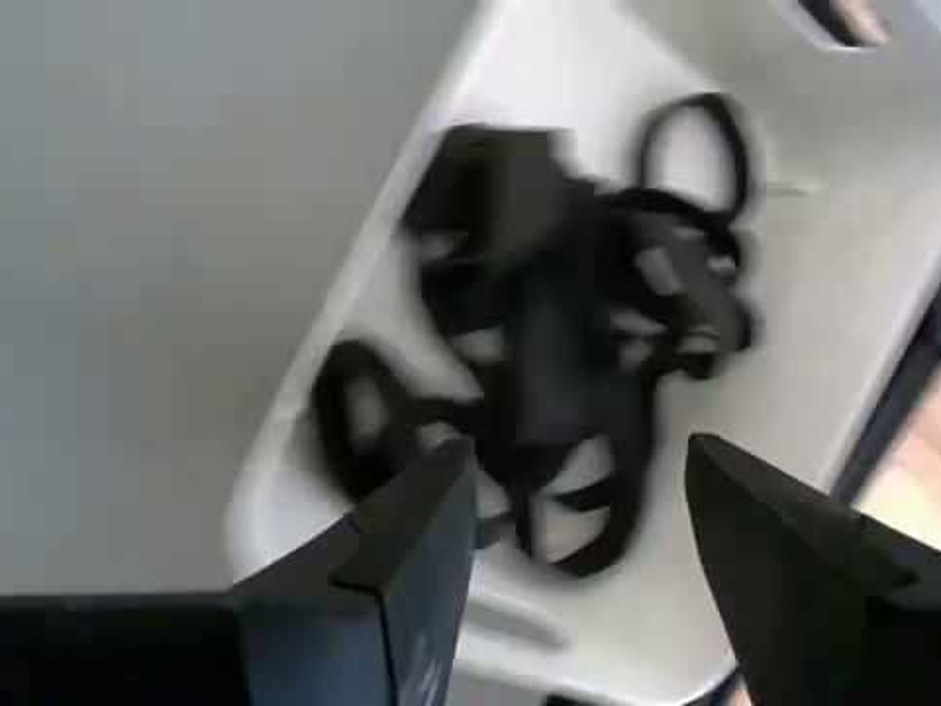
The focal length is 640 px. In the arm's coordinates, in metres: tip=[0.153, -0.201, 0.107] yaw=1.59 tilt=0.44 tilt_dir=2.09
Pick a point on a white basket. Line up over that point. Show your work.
White basket: pixel (875, 120)
Spot straight below the gripper: (435, 366)
Offset right in the image ≈ 0.131 m
Offset up in the image ≈ 0.078 m
Image right, in the arm's axes = (cos(yaw), sin(yaw)) = (cos(1.59), sin(1.59)) = (-0.019, 1.000)
Image up, in the arm's axes = (-sin(yaw), cos(yaw)) = (-1.000, -0.019)
Move = offset right × image right + offset up × image up = 0.131 × (-0.019, 1.000) + 0.078 × (-1.000, -0.019) = (-0.080, 0.130) m
Goal = tip + move = (0.153, -0.201) + (-0.080, 0.130) = (0.073, -0.071) m
Distance to move = √((-0.080)² + 0.130²) = 0.153 m
Lined up before moving (within 0.02 m)? 0.153 ≥ 0.02, so no
